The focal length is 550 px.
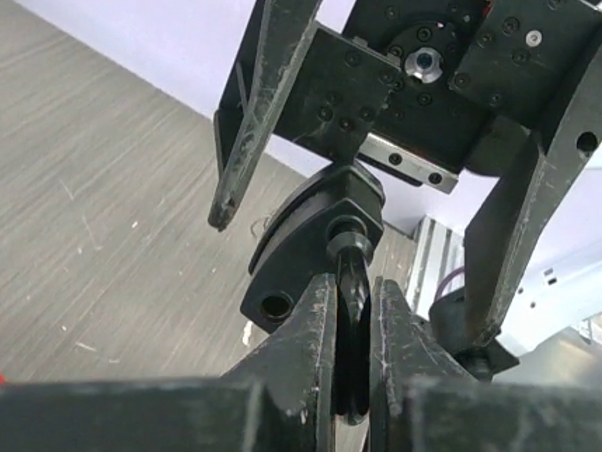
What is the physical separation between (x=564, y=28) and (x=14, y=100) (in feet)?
2.056

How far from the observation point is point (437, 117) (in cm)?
23.3

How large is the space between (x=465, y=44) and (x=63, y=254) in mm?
449

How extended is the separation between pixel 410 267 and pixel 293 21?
59.6 centimetres

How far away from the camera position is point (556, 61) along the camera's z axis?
0.198 m

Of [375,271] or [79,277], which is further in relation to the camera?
[375,271]

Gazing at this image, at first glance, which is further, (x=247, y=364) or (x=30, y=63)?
(x=30, y=63)

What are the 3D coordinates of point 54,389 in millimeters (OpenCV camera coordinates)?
(-16, 11, 37)

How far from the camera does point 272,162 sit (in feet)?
2.544

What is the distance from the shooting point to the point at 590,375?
0.737 meters

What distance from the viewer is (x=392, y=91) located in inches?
9.00

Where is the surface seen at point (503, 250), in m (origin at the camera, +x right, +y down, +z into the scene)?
(0.068, 0.008, 0.180)

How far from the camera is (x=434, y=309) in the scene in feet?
1.735

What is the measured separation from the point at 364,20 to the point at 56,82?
0.590m

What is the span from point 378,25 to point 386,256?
0.542 meters

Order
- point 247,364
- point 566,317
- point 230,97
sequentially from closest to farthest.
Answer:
point 247,364 → point 230,97 → point 566,317

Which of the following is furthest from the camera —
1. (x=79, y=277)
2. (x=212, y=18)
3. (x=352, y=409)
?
(x=212, y=18)

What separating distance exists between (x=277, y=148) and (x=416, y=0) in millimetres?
583

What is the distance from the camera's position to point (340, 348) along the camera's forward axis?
118mm

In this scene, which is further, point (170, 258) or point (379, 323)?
point (170, 258)

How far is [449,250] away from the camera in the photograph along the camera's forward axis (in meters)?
0.806

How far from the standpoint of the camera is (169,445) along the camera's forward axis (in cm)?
3.3

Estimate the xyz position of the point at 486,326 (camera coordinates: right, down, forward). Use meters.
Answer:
(0.060, 0.032, 0.173)
